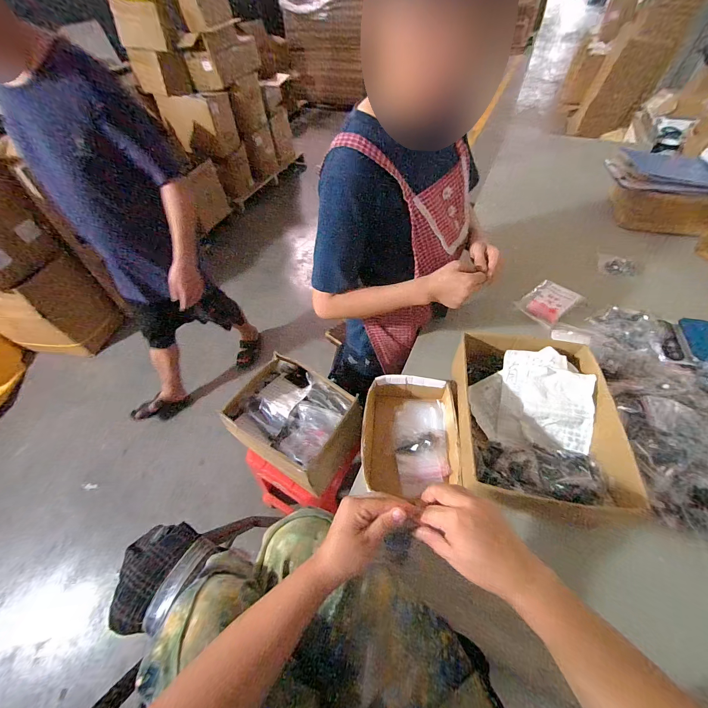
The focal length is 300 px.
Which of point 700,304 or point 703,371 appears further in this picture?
point 700,304

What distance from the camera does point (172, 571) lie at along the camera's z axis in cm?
75.2

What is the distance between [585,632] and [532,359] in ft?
1.479

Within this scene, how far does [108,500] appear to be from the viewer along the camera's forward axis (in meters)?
1.560

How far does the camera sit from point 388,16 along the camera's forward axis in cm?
44.3

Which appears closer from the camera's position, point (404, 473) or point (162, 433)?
point (404, 473)

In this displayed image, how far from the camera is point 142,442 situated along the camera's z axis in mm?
1667

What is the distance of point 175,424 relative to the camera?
173.0 centimetres

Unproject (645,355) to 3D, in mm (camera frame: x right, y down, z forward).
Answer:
(676, 2, 706)

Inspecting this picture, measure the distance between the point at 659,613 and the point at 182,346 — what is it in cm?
186.0

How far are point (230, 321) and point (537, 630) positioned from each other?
5.961 feet

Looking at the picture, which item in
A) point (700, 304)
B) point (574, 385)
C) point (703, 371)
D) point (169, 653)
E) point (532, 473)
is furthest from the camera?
point (700, 304)

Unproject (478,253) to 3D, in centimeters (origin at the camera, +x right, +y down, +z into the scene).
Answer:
(27.6, -22.3, 67.6)

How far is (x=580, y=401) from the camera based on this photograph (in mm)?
579

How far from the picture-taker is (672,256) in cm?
103.3

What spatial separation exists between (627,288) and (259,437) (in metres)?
1.376

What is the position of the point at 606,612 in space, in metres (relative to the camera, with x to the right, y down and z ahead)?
(0.403, 0.413, 0.487)

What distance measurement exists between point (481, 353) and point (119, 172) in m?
1.227

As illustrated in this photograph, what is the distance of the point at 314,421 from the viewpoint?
2.690 ft

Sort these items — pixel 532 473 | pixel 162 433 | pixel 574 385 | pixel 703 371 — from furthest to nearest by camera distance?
pixel 162 433 → pixel 703 371 → pixel 574 385 → pixel 532 473

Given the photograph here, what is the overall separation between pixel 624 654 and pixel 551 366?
17.56 inches

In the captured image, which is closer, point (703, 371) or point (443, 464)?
point (443, 464)

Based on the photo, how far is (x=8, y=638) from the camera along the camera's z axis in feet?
3.992
